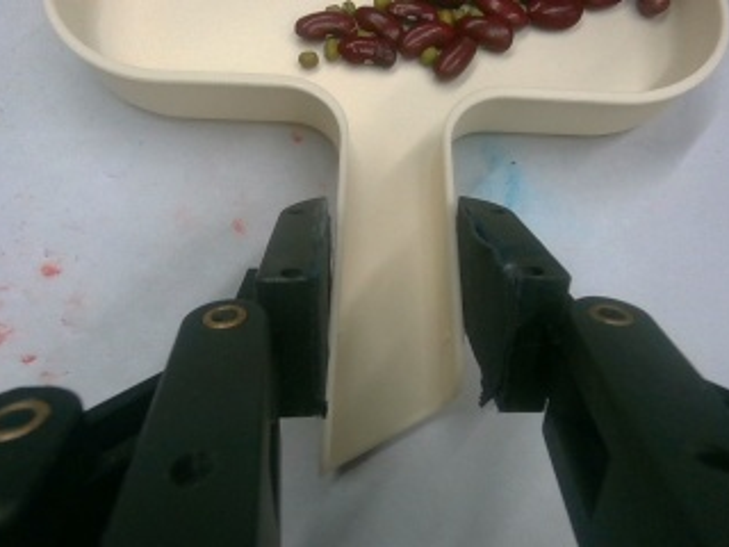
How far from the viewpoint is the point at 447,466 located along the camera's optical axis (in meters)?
0.110

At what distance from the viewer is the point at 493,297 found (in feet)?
0.273

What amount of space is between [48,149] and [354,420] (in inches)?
4.19

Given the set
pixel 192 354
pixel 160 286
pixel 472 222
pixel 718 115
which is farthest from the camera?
pixel 718 115

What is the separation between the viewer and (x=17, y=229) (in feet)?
0.405

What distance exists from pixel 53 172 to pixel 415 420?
4.36 inches

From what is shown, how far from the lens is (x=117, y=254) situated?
4.82 inches

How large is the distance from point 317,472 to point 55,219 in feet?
0.296

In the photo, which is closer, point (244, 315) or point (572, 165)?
point (244, 315)

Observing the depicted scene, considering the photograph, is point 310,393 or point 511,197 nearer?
point 310,393

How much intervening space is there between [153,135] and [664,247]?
138 millimetres

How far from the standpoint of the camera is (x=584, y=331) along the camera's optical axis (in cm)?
6.8

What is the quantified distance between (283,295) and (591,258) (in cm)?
8.7

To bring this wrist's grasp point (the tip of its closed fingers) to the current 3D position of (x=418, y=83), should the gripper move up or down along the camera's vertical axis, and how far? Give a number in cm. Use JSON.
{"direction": "up", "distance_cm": 4.6}

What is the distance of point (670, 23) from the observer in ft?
0.464

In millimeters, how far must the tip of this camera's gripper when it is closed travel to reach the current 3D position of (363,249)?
7

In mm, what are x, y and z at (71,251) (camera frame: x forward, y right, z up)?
(122, -72, 5)

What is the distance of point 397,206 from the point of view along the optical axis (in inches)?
4.59

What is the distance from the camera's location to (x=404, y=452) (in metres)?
0.107

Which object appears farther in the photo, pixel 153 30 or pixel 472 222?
pixel 153 30

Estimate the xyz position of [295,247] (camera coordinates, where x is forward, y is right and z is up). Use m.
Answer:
(0.087, -0.012, 0.005)

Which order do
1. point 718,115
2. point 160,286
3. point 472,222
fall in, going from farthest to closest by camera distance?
point 718,115, point 160,286, point 472,222

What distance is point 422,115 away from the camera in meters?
0.128

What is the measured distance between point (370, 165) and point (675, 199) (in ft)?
0.274

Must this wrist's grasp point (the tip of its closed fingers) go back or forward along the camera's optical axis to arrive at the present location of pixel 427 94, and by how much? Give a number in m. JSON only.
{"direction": "forward", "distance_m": 0.023}

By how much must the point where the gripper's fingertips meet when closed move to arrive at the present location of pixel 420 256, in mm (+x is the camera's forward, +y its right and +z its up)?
(5, 7, -1)

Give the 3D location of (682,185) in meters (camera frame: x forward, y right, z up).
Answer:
(0.134, 0.087, 0.024)
